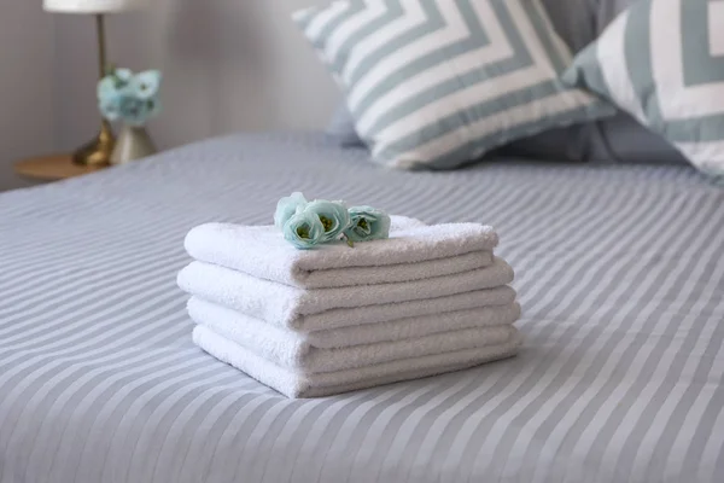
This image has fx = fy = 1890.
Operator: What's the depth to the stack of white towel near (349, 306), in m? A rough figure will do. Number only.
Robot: 2.04
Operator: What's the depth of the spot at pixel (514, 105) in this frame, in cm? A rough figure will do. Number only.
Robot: 320
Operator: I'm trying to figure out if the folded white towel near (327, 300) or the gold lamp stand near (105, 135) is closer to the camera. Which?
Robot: folded white towel
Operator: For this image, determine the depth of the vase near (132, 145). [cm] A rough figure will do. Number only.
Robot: 375
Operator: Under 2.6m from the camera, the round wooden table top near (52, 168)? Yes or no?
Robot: No.
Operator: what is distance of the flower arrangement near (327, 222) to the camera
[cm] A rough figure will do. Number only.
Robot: 206
